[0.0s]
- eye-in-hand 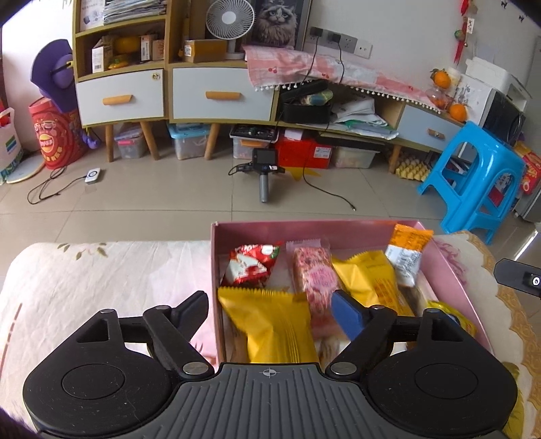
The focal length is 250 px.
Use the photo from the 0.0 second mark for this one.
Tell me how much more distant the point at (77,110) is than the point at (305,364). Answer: 72.7cm.
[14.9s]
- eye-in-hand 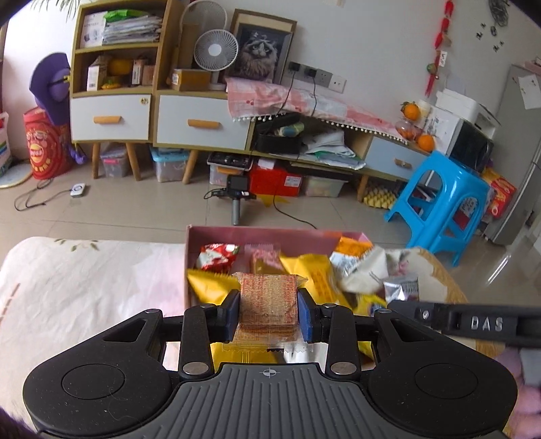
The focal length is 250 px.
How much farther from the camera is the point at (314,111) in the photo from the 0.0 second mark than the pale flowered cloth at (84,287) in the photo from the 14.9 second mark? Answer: 63.3cm.
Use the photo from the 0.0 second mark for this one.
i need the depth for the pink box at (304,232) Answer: 26.0cm.
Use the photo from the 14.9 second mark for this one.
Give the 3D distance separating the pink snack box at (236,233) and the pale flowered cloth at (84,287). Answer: 20.2cm.
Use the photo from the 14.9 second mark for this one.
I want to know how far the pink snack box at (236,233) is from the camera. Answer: 31.0cm.
